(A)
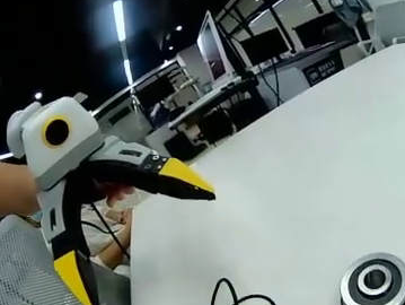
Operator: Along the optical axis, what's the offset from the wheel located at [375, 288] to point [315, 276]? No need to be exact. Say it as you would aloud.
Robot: five centimetres
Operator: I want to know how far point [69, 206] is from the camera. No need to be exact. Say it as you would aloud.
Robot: eighteen centimetres
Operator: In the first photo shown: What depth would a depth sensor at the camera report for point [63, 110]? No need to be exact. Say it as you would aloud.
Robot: eighteen centimetres
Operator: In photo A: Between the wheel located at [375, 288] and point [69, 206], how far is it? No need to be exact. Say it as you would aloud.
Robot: twenty-three centimetres
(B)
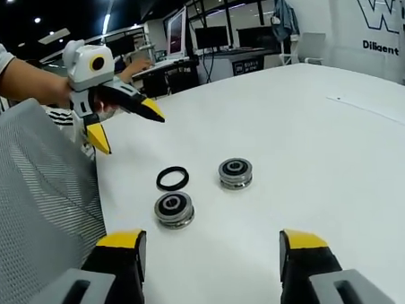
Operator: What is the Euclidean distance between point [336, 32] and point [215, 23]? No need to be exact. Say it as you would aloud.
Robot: two hundred eighty-five centimetres
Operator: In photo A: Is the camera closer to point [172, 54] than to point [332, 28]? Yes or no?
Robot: no
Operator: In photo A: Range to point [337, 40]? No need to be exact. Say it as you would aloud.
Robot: one hundred eighty-five centimetres
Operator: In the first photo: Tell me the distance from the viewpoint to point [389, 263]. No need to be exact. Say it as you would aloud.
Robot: nine centimetres
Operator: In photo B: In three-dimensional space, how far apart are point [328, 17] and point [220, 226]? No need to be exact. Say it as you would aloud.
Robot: two hundred forty centimetres
